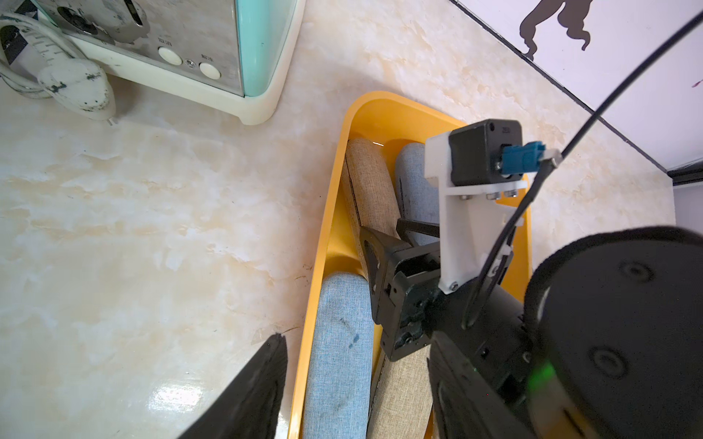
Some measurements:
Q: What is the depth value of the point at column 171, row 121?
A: Approx. 9.2 inches.
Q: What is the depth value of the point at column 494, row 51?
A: Approx. 17.0 inches.
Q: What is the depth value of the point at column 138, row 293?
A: Approx. 8.2 inches.
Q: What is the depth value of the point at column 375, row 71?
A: Approx. 12.9 inches.
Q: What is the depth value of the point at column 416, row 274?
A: Approx. 6.2 inches.
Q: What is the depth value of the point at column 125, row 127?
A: Approx. 8.7 inches.
